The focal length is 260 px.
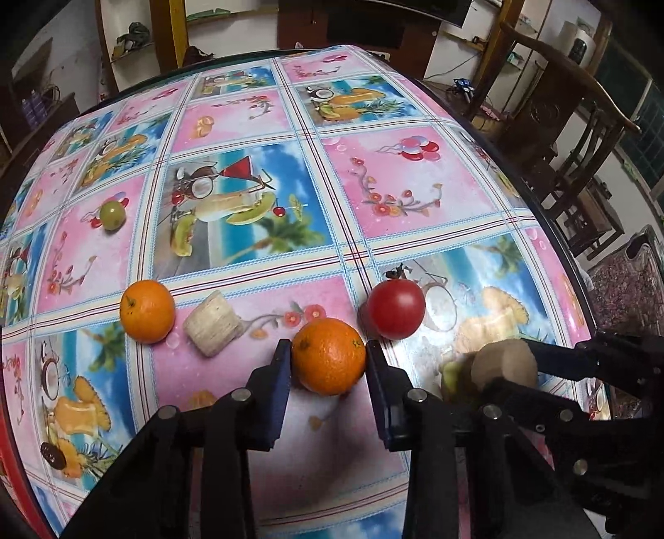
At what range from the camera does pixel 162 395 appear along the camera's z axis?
0.371 feet

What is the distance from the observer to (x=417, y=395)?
7.7 centimetres

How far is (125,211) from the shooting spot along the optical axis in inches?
6.13

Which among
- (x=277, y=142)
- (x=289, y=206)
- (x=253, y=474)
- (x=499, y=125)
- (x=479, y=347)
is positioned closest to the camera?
(x=253, y=474)

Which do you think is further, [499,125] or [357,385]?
[499,125]

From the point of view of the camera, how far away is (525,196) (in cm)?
20.9

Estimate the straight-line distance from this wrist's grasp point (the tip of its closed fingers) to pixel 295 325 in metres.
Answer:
0.024

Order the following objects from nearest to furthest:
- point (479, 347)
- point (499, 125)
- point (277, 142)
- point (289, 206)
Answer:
point (479, 347)
point (289, 206)
point (277, 142)
point (499, 125)

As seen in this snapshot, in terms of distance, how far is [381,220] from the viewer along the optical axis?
0.591 ft

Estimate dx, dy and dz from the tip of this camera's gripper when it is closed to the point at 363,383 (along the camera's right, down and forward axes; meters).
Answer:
(0.019, 0.021, 0.000)

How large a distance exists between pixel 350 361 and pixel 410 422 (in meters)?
0.040

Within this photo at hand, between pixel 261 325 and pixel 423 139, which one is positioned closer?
pixel 261 325

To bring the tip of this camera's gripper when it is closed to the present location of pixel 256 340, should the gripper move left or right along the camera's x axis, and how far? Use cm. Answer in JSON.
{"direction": "left", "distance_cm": 4.0}

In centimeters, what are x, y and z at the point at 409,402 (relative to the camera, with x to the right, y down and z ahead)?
(2.6, 4.0, 7.5)

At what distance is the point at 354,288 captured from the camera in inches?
6.11

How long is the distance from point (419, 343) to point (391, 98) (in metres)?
0.289

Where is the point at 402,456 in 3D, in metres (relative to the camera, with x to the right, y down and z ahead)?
(0.040, 0.097, 0.113)

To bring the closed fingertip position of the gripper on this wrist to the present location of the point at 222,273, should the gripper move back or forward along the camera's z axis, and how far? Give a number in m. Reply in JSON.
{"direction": "forward", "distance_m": 0.020}

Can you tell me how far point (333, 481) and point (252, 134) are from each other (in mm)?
288

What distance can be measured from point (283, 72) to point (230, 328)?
40.6 cm

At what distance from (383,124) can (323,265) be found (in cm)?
18.4

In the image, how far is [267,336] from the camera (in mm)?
137

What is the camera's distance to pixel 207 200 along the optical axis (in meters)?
0.175

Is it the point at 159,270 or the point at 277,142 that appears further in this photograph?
the point at 277,142

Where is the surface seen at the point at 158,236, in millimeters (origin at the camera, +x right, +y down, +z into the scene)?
(-126, -33, 157)

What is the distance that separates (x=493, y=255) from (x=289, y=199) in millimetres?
163

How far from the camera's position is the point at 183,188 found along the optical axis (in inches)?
7.04
